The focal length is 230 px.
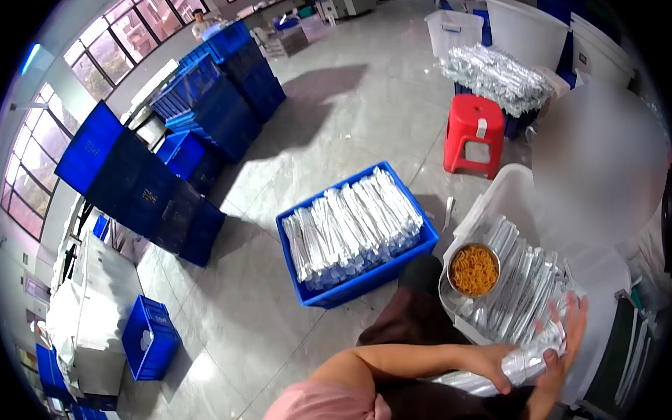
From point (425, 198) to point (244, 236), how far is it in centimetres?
99.8

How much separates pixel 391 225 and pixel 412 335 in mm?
450

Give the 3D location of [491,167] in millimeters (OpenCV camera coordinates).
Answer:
(756, -217, 900)

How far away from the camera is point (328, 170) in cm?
128.1

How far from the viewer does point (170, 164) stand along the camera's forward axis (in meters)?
1.25

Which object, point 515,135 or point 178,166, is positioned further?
point 178,166

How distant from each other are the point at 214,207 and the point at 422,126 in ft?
4.54

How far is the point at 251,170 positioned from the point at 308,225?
2.796ft

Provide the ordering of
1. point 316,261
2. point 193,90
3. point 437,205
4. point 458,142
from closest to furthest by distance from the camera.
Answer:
point 316,261 < point 458,142 < point 437,205 < point 193,90

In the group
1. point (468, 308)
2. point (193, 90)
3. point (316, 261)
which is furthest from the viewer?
point (193, 90)

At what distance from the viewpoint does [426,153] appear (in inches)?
45.52

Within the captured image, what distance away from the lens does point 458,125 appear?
0.83m

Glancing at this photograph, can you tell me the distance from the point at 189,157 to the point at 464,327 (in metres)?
1.80

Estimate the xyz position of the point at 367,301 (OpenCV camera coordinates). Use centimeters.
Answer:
(12.8, 37.3, 86.6)

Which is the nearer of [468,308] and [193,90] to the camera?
[468,308]

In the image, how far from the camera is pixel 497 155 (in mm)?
841

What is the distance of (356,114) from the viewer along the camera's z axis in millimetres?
1462

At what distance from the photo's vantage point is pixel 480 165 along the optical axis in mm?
929

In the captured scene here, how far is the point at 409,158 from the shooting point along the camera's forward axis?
3.807ft

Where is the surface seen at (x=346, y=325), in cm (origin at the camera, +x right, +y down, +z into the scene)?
(4.4, 48.1, 85.4)

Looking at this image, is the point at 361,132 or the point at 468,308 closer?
the point at 468,308

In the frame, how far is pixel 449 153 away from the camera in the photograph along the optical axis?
961mm

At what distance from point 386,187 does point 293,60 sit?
7.853 feet
